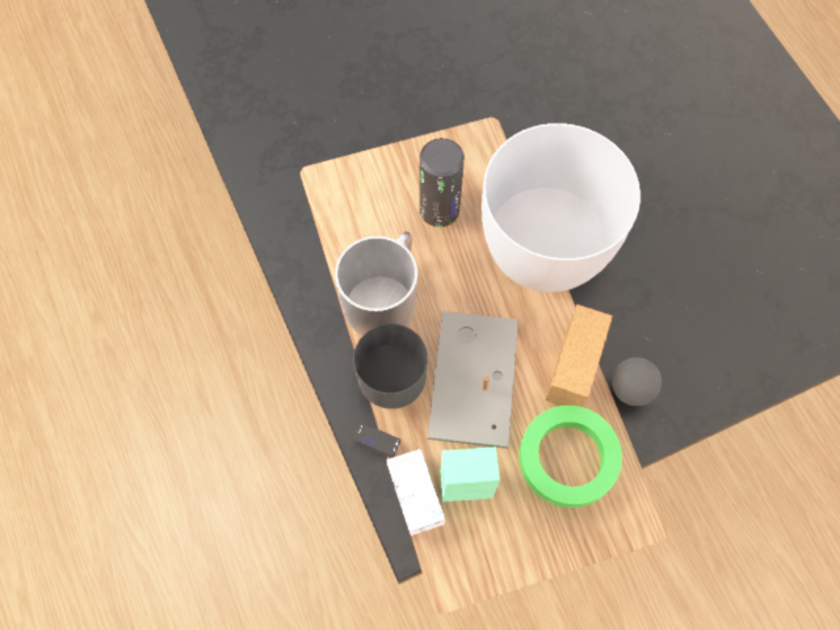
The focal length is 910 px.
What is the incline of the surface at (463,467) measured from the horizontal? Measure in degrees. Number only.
0
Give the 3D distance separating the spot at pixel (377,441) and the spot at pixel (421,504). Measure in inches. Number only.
3.7
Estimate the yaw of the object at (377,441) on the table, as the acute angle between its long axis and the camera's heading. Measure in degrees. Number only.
67
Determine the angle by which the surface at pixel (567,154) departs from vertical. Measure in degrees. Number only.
5
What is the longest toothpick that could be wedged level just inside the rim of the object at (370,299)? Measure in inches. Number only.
3.5
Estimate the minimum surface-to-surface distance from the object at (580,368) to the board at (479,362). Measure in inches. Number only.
1.6
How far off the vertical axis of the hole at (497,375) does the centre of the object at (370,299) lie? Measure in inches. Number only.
6.7
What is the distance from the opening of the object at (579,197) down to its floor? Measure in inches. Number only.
4.8
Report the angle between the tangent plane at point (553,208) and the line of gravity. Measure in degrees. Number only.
90
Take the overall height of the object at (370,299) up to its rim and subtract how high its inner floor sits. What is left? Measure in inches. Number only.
3.9
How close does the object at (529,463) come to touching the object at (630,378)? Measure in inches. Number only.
1.3
